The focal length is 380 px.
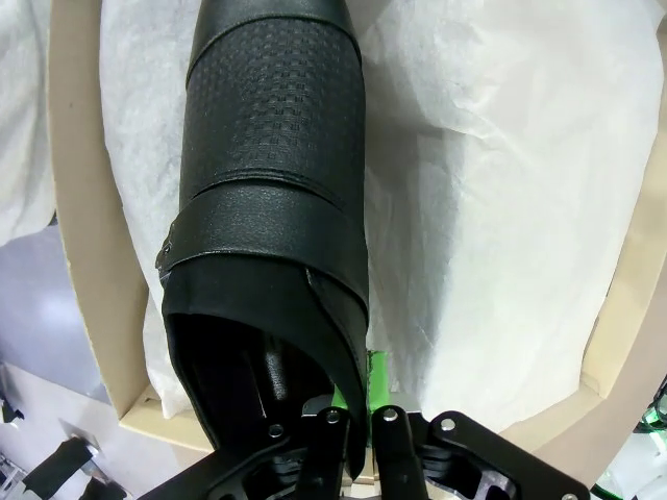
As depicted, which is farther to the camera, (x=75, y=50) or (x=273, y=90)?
(x=75, y=50)

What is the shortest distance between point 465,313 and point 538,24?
13.3cm

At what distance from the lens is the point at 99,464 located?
7.143 feet

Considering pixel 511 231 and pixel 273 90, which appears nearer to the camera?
pixel 273 90

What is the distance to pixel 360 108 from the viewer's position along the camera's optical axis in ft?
0.41

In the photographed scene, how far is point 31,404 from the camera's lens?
2.06m

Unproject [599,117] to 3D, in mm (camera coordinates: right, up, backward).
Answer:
(149, 79, -162)

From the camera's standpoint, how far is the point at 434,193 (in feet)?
0.49

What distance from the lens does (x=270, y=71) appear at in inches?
4.25

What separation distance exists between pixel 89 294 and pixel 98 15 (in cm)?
17.6

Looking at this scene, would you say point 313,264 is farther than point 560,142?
No

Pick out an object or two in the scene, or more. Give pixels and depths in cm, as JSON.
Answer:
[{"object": "shoe", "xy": [273, 176], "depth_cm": 10.2}]

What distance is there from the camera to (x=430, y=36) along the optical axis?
0.12 m

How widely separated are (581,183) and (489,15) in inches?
4.33

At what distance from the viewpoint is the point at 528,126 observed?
0.453ft

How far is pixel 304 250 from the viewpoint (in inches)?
3.79

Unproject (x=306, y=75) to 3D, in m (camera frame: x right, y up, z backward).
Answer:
(-0.008, 0.059, -0.110)

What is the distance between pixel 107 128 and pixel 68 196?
0.05m
